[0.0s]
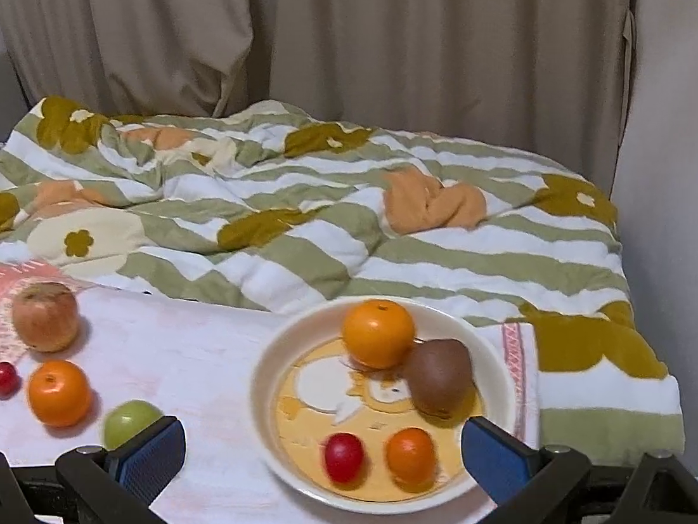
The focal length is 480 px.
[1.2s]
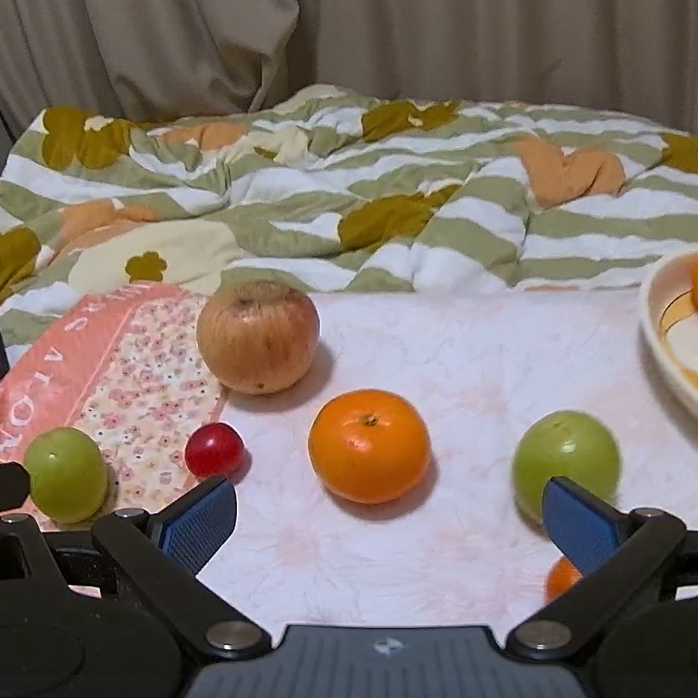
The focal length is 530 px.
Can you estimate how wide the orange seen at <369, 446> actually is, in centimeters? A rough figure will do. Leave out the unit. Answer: 6
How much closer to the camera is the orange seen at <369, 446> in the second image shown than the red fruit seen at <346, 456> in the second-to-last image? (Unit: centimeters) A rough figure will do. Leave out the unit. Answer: 6
